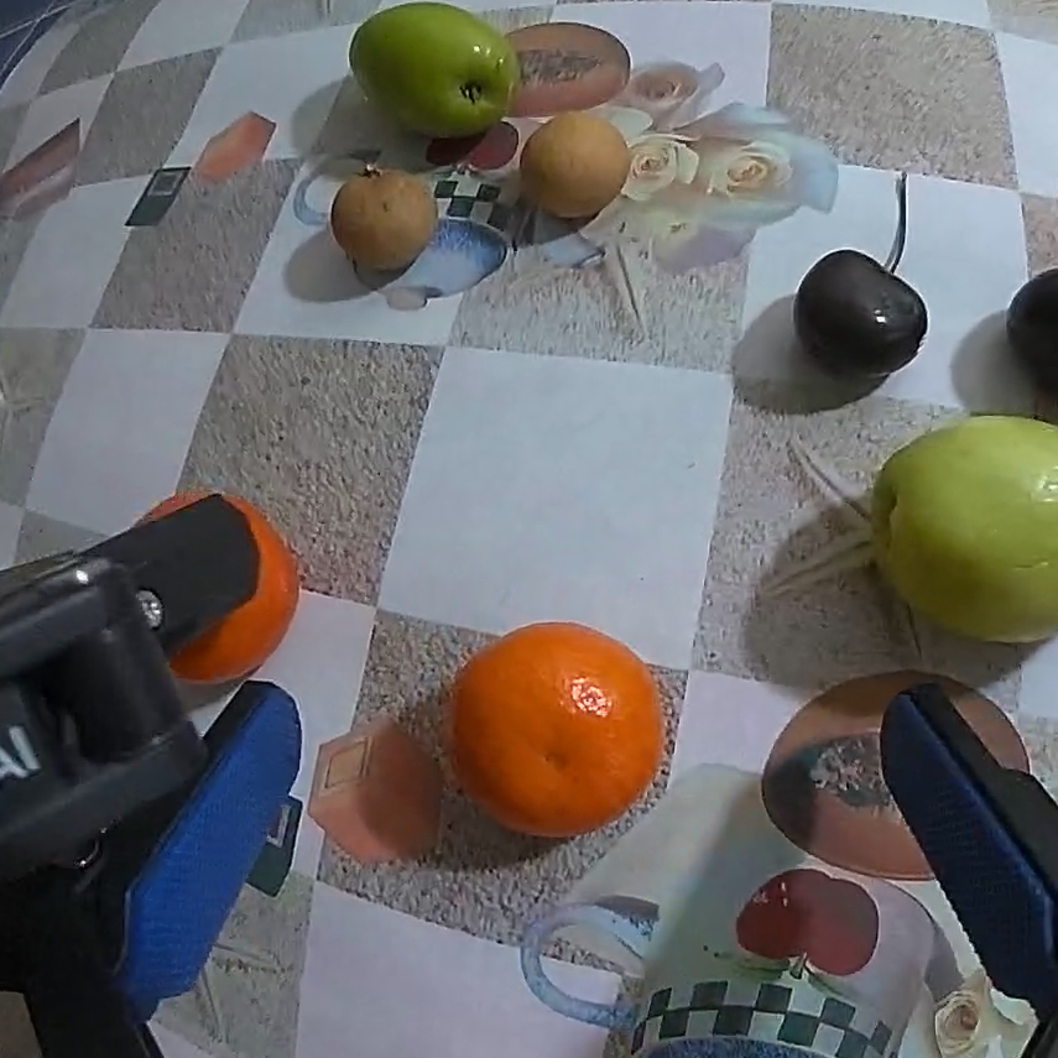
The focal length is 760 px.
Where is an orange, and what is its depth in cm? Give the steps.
Position in the image: (557, 715)
Edges: (449, 730), (662, 730)
Size in the image = 662 − 449 = 213 px
True size ≈ 3.4 cm
Distance from the camera = focal length × true size ÷ size in the image = 760 × 3.4 ÷ 213 = 12.1 cm
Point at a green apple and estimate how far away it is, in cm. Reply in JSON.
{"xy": [1010, 531], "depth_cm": 10.4}
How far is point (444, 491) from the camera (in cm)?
16.1
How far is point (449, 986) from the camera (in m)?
0.13
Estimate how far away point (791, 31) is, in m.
0.18
